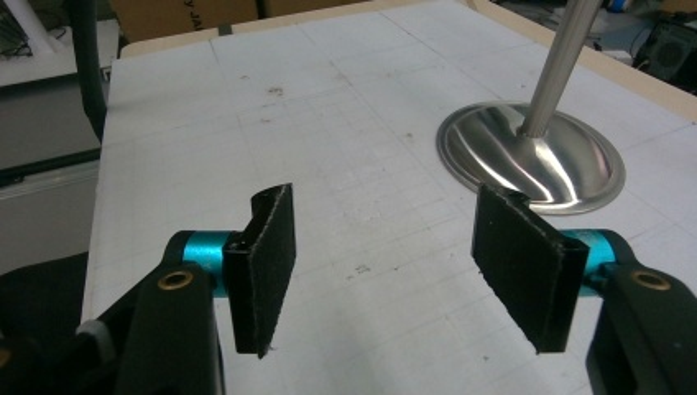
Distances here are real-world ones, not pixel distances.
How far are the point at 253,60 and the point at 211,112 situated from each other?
0.119 metres

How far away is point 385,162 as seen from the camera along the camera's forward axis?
11.67 inches

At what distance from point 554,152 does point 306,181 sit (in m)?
0.198

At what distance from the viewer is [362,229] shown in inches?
9.70

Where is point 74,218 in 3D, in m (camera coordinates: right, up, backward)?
(-0.874, -0.068, -1.134)

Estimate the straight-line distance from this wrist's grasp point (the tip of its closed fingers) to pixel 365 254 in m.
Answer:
0.124

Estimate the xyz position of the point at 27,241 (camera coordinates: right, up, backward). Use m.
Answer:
(-0.976, -0.134, -1.079)

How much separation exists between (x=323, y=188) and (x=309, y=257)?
0.064 metres

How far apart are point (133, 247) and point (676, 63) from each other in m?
1.823

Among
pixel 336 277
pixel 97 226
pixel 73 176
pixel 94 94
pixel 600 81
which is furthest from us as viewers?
pixel 73 176

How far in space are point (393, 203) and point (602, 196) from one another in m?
0.152

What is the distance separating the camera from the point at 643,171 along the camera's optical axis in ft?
0.922

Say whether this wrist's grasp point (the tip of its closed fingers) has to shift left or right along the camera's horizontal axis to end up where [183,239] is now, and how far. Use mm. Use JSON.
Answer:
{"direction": "left", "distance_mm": 45}

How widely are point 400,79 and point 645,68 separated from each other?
1571 millimetres

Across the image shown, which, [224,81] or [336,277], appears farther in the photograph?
[224,81]

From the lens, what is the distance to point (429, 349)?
0.617ft

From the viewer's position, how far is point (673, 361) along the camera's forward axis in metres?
0.049

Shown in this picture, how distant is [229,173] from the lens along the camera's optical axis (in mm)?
291

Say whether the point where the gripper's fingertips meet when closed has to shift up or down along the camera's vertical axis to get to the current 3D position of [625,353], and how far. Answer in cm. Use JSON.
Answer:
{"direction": "down", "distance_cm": 1.9}

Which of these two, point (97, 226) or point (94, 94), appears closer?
point (97, 226)

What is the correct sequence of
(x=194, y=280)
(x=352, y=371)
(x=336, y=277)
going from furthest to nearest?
1. (x=336, y=277)
2. (x=352, y=371)
3. (x=194, y=280)

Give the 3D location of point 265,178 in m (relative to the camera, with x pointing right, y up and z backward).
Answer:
(-0.066, 0.015, -0.285)

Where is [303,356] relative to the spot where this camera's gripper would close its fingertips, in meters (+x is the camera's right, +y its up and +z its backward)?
(-0.032, -0.077, -0.075)

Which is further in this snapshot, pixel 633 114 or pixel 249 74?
pixel 249 74

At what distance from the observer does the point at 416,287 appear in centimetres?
21.4

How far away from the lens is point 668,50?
1.338 meters

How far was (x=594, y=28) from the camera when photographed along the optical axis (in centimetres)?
211.5
